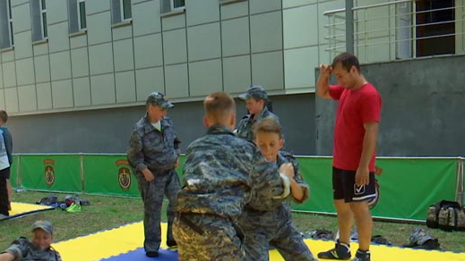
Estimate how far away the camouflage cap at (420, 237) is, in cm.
753.9
